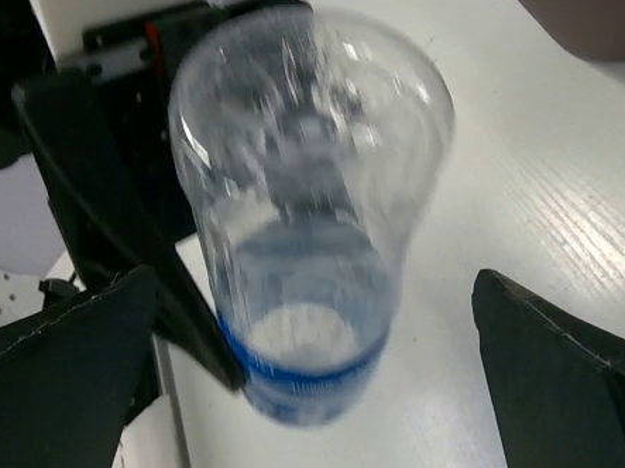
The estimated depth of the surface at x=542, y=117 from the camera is 398 mm.
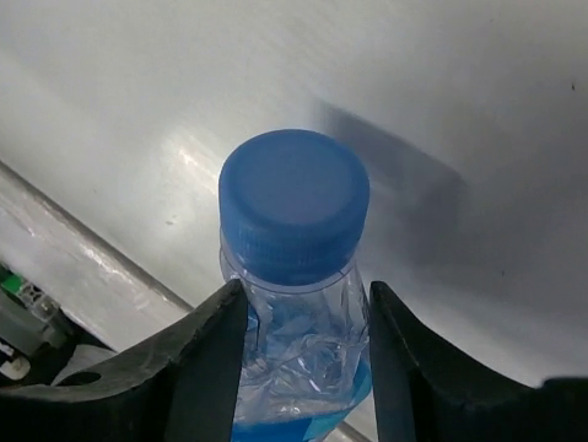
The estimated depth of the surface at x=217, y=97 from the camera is 139 mm.
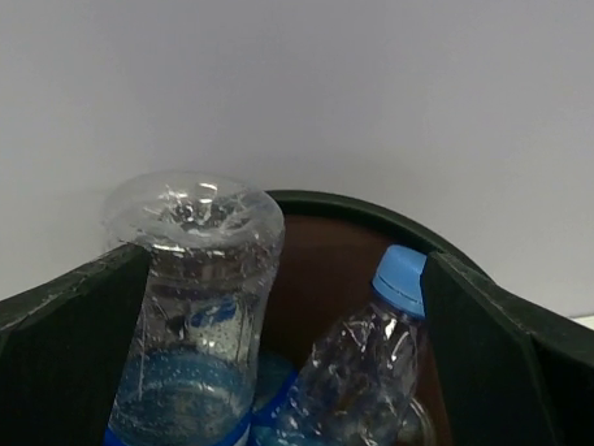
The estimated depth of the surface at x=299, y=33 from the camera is 225 mm.
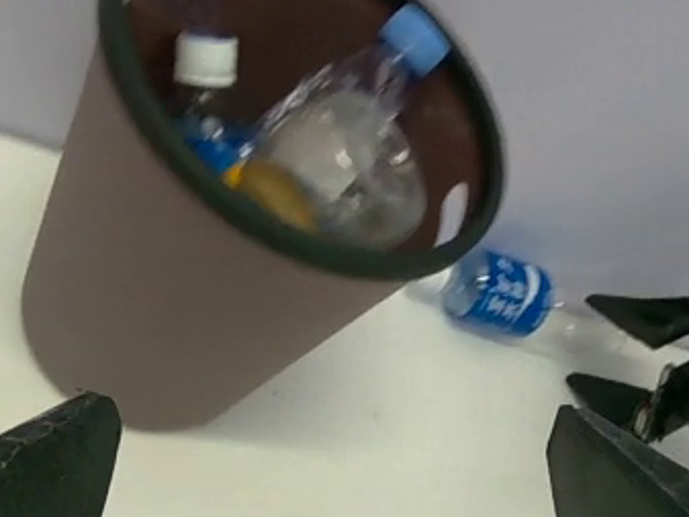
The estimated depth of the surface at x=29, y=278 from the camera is 455 mm.
